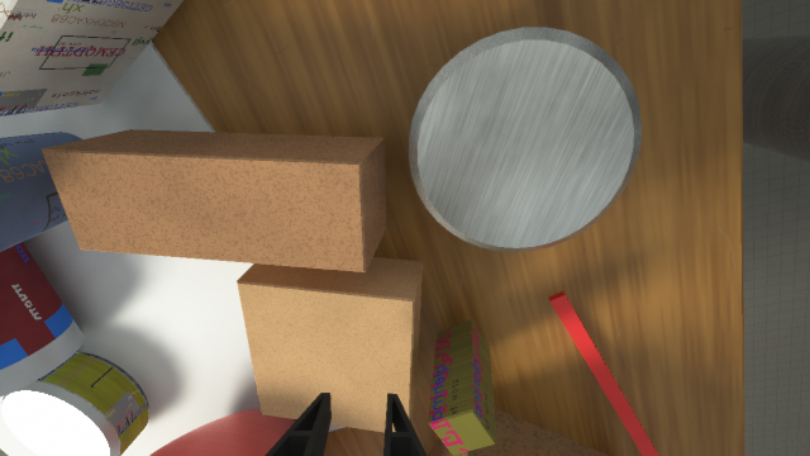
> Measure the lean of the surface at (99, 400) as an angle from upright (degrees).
1
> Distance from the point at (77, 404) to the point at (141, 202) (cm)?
18.1
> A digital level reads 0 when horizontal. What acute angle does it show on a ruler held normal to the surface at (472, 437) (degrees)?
90
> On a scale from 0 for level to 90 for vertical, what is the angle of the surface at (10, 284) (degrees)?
89
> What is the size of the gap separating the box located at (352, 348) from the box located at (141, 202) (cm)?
1.7
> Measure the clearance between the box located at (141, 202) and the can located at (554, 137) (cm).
1.5
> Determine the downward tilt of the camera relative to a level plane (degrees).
64
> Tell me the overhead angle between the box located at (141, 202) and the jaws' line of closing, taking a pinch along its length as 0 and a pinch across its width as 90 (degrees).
1
